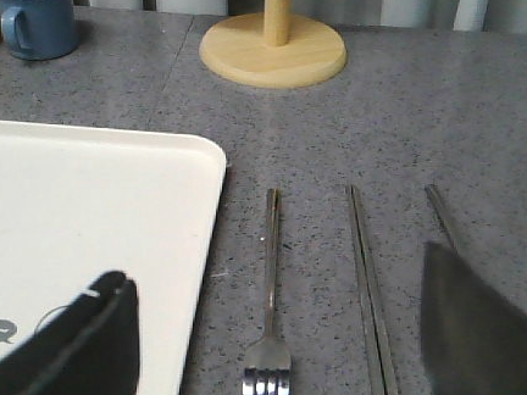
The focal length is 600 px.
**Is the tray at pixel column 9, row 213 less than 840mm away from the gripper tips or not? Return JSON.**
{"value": true}

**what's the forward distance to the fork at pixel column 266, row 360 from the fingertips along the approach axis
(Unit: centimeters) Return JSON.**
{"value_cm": 16}

